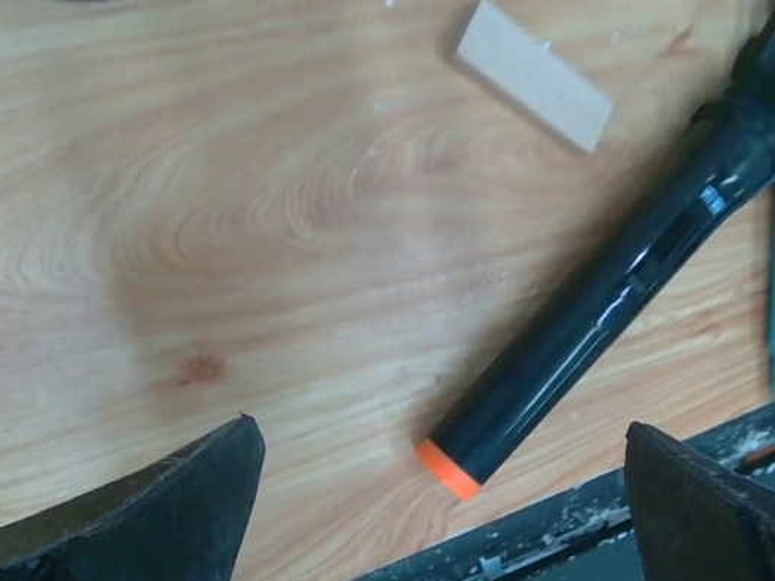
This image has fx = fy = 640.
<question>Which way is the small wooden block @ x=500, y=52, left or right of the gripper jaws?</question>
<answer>right</answer>
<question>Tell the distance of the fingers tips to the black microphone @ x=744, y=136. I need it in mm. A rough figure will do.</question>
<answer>219 mm</answer>
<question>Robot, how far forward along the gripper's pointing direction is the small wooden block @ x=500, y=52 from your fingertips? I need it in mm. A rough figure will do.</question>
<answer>179 mm</answer>
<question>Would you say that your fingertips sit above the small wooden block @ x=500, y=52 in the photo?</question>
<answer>no</answer>
